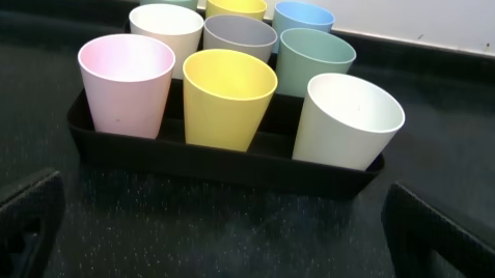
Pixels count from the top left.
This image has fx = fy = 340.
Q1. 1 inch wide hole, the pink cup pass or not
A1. nope

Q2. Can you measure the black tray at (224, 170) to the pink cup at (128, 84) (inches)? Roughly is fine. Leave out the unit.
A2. 4

